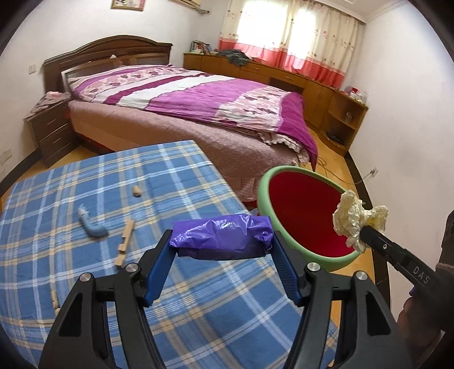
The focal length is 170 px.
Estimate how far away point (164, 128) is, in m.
0.769
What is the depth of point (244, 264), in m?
0.225
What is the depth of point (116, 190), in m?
0.278
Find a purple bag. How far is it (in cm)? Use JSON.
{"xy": [238, 236], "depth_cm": 11.0}
